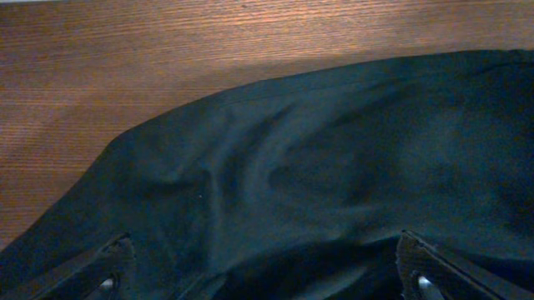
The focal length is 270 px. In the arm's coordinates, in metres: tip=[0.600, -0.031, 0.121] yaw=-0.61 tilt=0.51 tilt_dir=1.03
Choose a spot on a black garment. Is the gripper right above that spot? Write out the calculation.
Black garment: pixel (264, 188)
Spot straight below the gripper: (272, 200)
Offset right in the picture ≈ -0.006 m
Offset up in the picture ≈ 0.009 m
Picture right, in the arm's axes = (cos(yaw), sin(yaw)) = (cos(-0.61), sin(-0.61)) = (0.820, -0.573)
Picture up, in the arm's axes = (-sin(yaw), cos(yaw)) = (0.573, 0.820)
Move = offset right × picture right + offset up × picture up = -0.006 × (0.820, -0.573) + 0.009 × (0.573, 0.820) = (0.000, 0.011) m
Goal = tip + move = (0.600, -0.031) + (0.000, 0.011) = (0.600, -0.020) m
Distance to move = √(0.000² + 0.011²) = 0.011 m
Lined up (within 0.02 m)? 0.011 < 0.02, so yes
